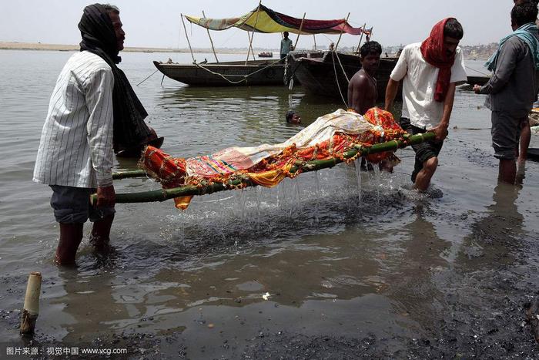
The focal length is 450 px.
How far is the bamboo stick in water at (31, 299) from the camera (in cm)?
249.8
